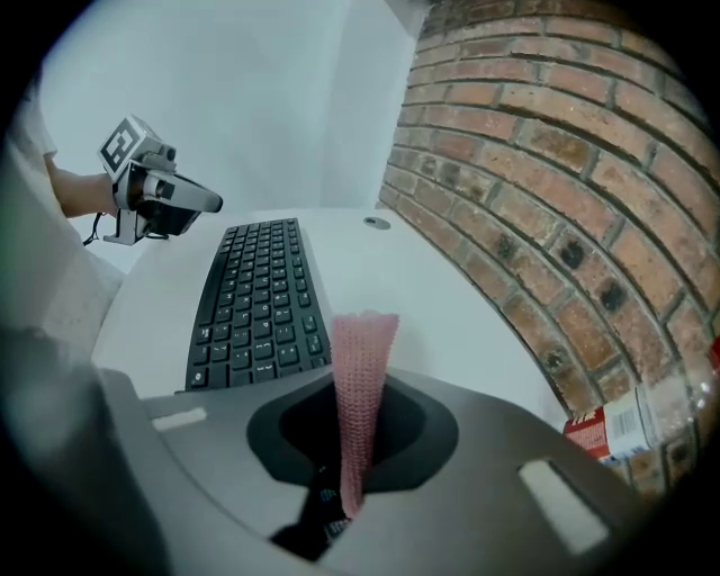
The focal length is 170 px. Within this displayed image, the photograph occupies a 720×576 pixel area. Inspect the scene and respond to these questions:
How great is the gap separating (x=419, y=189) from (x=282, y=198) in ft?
1.330

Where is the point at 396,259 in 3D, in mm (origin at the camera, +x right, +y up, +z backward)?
(64, 41, -297)

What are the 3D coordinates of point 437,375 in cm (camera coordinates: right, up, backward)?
(8.0, -9.8, -15.7)

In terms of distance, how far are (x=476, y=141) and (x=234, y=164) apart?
60.6 cm

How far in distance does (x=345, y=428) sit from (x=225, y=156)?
2.151 ft

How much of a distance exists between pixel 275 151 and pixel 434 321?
0.564 metres

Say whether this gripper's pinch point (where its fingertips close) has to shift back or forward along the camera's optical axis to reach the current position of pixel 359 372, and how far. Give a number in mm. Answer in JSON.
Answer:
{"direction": "back", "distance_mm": 38}

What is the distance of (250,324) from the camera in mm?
134

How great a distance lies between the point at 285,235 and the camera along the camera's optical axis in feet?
0.789

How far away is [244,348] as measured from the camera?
0.390ft

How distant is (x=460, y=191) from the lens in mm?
275

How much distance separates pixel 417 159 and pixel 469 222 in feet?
0.700

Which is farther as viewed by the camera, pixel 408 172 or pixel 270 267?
pixel 408 172

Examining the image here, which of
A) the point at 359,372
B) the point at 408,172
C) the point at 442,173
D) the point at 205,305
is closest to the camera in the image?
the point at 359,372

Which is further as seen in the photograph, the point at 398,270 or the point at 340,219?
the point at 340,219

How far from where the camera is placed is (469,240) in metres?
0.280

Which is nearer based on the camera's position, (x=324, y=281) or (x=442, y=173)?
(x=324, y=281)

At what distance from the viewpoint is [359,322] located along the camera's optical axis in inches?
2.74

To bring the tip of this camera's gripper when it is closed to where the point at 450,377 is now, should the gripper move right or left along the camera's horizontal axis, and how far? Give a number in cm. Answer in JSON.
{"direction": "right", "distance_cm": 10.4}

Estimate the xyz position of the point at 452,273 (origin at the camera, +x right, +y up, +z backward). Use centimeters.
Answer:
(17.4, 1.6, -29.9)

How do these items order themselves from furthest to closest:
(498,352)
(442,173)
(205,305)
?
1. (442,173)
2. (498,352)
3. (205,305)

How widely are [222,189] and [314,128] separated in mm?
343

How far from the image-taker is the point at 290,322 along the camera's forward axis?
0.144 meters

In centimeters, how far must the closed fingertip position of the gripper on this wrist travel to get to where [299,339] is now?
5.2

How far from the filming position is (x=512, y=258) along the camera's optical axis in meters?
0.213

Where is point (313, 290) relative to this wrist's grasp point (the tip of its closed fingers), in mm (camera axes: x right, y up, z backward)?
(-42, 44, -66)

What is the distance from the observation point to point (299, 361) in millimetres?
119
